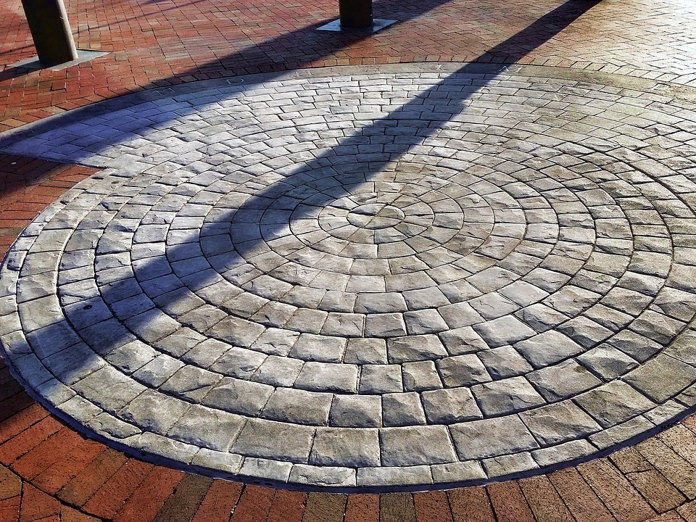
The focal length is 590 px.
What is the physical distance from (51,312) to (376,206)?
263 centimetres

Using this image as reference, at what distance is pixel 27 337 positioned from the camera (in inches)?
151

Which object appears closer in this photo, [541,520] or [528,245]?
[541,520]

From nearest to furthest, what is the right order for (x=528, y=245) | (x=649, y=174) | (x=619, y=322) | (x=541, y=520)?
(x=541, y=520) < (x=619, y=322) < (x=528, y=245) < (x=649, y=174)

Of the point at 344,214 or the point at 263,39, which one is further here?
the point at 263,39

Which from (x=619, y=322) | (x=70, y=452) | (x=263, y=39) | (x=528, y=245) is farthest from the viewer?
(x=263, y=39)

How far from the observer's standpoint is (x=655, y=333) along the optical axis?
11.6 ft

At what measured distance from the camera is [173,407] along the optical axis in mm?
3254

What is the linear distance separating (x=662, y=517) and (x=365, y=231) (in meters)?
2.85

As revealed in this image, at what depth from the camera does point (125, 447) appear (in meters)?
3.03

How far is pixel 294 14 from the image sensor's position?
1212cm

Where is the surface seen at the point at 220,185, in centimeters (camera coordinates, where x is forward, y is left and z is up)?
(564, 121, 72)

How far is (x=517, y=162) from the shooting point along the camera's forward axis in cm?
571

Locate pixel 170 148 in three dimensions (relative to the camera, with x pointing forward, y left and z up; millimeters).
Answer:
(6504, 1946, 1233)

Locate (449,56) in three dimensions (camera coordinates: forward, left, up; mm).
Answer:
(8938, -1530, 3066)

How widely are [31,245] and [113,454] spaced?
2542 millimetres

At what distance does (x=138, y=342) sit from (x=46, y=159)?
361cm

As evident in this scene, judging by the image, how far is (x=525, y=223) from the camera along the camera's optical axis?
4719mm

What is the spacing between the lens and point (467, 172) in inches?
221

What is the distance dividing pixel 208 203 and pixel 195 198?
18cm

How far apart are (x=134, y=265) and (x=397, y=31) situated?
7614 mm

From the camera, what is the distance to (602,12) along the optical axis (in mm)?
10953
